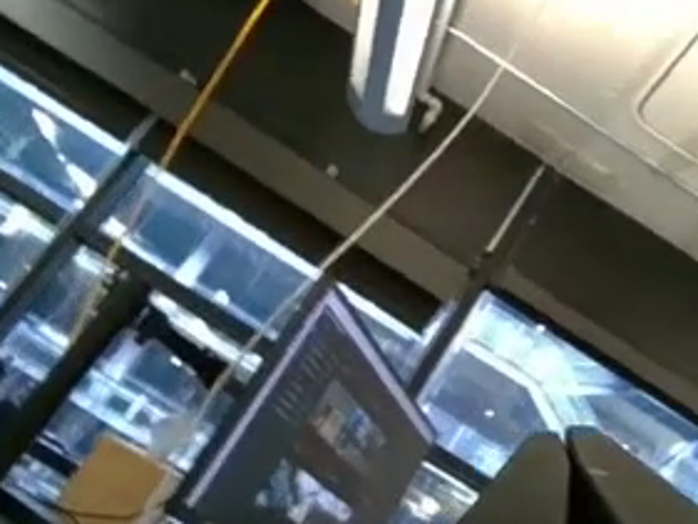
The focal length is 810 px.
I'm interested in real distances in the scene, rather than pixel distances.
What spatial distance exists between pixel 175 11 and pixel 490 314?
1976 millimetres

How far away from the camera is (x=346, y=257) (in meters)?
3.68

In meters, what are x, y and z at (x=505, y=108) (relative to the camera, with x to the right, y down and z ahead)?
(0.751, -0.725, 3.804)

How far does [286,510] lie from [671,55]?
2524 mm

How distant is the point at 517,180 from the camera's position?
3.88m

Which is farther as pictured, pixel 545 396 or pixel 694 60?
pixel 545 396

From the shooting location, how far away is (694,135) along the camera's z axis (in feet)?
10.77

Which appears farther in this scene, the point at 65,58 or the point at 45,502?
the point at 65,58

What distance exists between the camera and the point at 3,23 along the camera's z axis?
3.84 metres

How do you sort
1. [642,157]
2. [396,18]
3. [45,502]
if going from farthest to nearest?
[642,157] → [396,18] → [45,502]

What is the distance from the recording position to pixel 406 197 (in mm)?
3789

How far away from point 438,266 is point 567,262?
645mm

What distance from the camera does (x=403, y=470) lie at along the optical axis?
4.825 feet

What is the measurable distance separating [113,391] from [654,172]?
250.4 cm

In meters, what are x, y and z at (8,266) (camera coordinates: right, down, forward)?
(-1.417, 0.034, 3.698)

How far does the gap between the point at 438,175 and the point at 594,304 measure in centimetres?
96.7

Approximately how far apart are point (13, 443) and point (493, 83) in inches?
116.60

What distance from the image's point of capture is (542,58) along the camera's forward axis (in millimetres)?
3416

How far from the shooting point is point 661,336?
12.153ft

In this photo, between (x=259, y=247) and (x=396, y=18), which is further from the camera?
(x=259, y=247)

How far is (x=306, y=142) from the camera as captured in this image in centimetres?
377.4

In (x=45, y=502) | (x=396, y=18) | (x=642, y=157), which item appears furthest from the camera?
(x=642, y=157)

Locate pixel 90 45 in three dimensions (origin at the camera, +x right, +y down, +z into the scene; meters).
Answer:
(-1.078, -0.916, 3.765)
